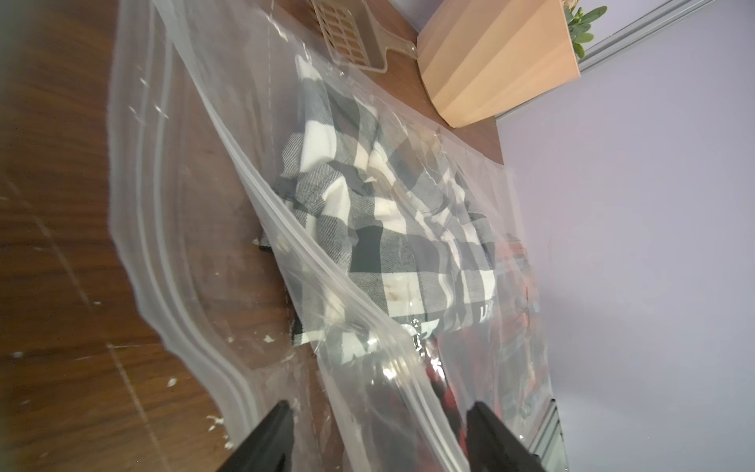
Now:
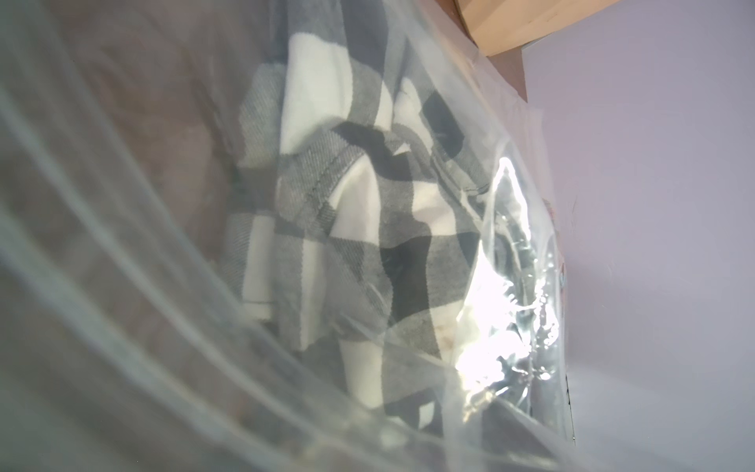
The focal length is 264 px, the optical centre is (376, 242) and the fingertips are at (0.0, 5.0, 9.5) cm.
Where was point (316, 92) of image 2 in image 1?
[317, 145]
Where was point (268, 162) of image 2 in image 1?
[294, 175]
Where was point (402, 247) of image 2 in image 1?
[361, 229]
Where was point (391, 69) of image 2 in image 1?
[365, 137]
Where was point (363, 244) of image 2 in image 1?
[336, 219]
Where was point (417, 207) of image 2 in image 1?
[378, 213]
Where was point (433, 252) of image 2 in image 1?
[386, 239]
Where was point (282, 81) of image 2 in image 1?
[302, 140]
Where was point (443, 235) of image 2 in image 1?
[394, 231]
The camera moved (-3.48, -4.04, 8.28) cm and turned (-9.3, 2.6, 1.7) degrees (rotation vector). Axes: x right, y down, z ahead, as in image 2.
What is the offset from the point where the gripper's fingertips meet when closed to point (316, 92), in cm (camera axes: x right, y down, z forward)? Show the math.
In image 1: (317, 145)
Lens distortion: small
Without the rotation = (317, 145) rotated by (9.3, -2.6, -1.7) degrees = (295, 93)
Disparity in x = 295 − 316 = -21 px
Pixels from centre = 295 − 376 = -81 px
Depth = (focal length × move right − pixels from centre × move ahead) / disparity = (264 × (-3.48) − (-81) × 8.28) / (-21) = (-918.72 − (-670.68)) / (-21) = -248.04 / (-21) = 11.8 cm
Right of the camera ≈ -2.7 cm
Down from the camera ≈ -6.3 cm
From the fingertips = (right, down, depth) − fingertips = (-2.7, -6.3, 11.8) − (0.0, 5.0, 9.5) = (-2.7, -11.3, 2.3) cm
Between the fingers? no
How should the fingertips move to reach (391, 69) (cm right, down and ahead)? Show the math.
In image 1: (365, 137)
Lens distortion: small
Without the rotation = (365, 137) rotated by (9.3, -2.6, -1.7) degrees = (347, 84)
Disparity in x = 347 − 391 = -44 px
Pixels from centre = 347 − 376 = -29 px
Depth = (focal length × move right − pixels from centre × move ahead) / disparity = (264 × (-3.48) − (-29) × 8.28) / (-44) = (-918.72 − (-240.12)) / (-44) = -678.6 / (-44) = 15.4 cm
Right of the camera ≈ 0.9 cm
Down from the camera ≈ -9.5 cm
From the fingertips = (right, down, depth) − fingertips = (0.9, -9.5, 15.4) − (0.0, 5.0, 9.5) = (0.9, -14.5, 5.9) cm
Between the fingers? no
